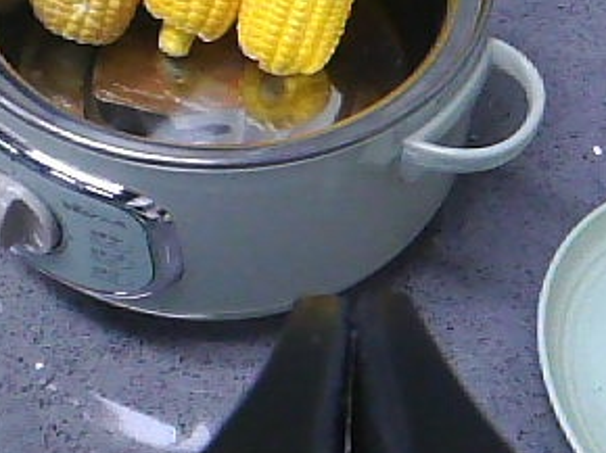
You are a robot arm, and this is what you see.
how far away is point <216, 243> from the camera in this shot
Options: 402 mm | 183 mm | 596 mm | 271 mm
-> 402 mm
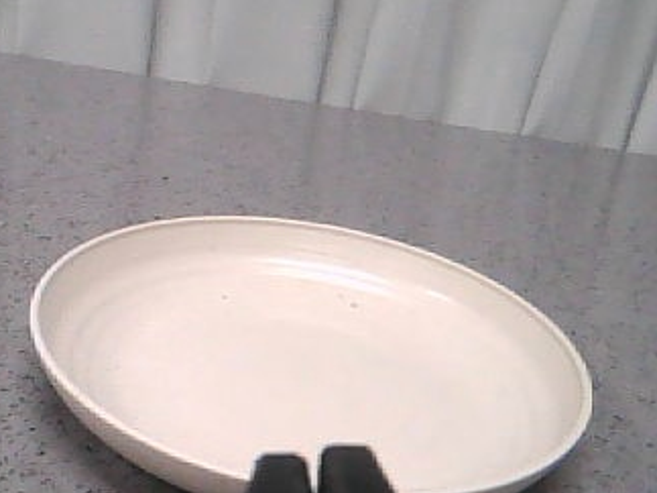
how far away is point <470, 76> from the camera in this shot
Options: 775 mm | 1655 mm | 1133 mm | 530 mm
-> 775 mm
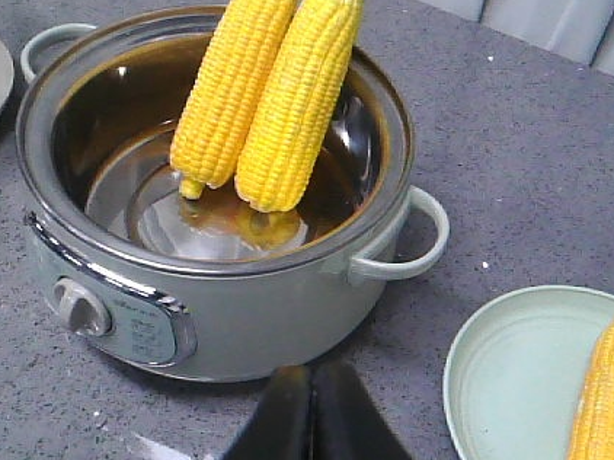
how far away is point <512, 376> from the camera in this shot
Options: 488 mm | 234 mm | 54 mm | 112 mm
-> 488 mm
